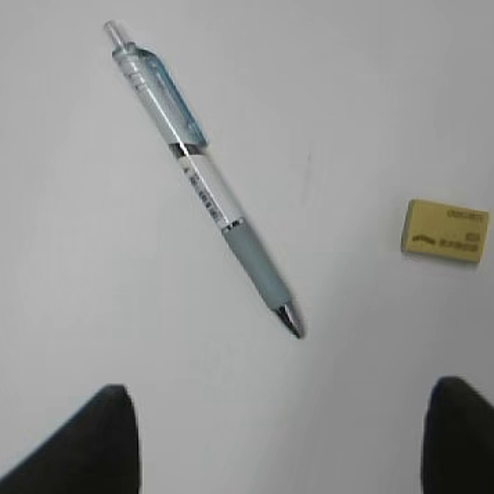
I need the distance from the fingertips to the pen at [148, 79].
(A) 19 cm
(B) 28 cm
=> A
